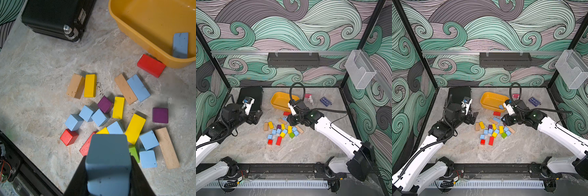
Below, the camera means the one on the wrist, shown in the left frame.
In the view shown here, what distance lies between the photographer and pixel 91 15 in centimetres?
36.8

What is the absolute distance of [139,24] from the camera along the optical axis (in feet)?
0.989

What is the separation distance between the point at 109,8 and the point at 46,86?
28.5cm

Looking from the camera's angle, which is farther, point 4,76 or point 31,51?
point 4,76

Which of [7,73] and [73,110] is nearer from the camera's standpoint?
[73,110]

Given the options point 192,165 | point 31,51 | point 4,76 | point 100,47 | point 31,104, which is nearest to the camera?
point 192,165

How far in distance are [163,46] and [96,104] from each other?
0.716 feet

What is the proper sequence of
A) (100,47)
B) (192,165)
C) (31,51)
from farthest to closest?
(31,51)
(100,47)
(192,165)

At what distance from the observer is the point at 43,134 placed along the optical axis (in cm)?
36.7

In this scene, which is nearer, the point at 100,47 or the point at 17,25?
the point at 100,47

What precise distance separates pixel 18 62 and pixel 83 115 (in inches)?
13.95

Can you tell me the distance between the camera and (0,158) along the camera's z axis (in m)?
0.385

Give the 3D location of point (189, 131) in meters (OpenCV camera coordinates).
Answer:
(0.196, 0.068, 0.230)

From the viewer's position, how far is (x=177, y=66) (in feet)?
0.751

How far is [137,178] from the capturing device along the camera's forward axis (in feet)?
0.224

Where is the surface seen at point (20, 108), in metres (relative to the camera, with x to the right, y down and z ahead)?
(-0.266, 0.033, 0.419)

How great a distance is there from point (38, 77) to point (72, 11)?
0.224 m

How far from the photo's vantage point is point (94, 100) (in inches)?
12.65

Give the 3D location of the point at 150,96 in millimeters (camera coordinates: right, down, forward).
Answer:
(129, -4, 269)

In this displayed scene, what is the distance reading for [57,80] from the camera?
14.94 inches

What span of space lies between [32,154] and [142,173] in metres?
0.393

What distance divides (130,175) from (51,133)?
1.087 ft

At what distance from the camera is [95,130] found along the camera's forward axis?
30.8cm
